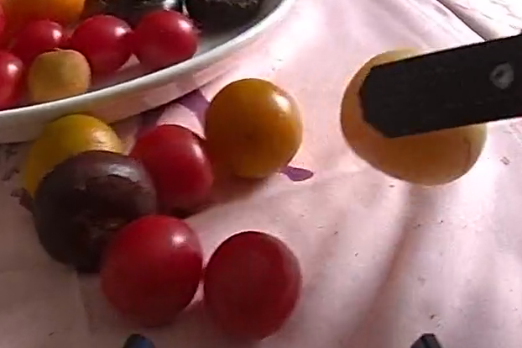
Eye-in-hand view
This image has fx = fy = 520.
Prompt: From which side should air be blown at the red tomato @ (x=154, y=257) to move it toward the photo's middle, left or right?
Response: left

Prompt: If the robot kept only the left half of the image, would the red tomato @ (x=154, y=257) still be visible?
Response: yes

